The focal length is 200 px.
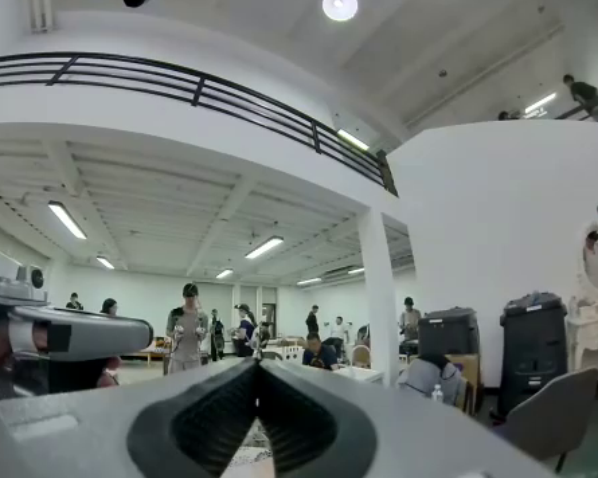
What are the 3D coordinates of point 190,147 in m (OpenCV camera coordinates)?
(-0.790, -0.721, 1.327)

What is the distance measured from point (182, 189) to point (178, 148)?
0.930 meters

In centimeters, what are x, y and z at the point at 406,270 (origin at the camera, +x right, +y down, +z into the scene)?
(284.9, 77.8, 516.1)

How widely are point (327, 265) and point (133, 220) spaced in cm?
463.9

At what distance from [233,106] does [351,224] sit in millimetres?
2338

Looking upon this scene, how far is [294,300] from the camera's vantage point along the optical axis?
5833 mm

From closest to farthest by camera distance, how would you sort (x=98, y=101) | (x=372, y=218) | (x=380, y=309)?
(x=98, y=101), (x=380, y=309), (x=372, y=218)

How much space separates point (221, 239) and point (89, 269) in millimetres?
4181

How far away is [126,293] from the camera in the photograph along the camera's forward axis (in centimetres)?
404.3

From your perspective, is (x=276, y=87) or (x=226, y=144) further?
(x=276, y=87)

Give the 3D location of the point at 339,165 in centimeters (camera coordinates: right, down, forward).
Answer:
(47.9, -84.7, 234.0)

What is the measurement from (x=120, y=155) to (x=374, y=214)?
284.4cm

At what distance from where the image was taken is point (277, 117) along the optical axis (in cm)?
233.4

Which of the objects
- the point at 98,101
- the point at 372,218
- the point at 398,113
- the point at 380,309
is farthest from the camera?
the point at 398,113

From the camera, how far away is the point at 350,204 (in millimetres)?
2391

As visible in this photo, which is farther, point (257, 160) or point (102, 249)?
point (102, 249)

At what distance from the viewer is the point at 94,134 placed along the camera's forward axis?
94.4 centimetres

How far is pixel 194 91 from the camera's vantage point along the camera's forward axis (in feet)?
5.526

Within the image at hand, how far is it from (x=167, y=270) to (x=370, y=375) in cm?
532.6

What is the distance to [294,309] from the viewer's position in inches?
226.28

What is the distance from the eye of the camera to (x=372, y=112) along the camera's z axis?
13.758 ft

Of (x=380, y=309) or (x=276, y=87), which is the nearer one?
(x=380, y=309)

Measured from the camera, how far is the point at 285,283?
5760 mm
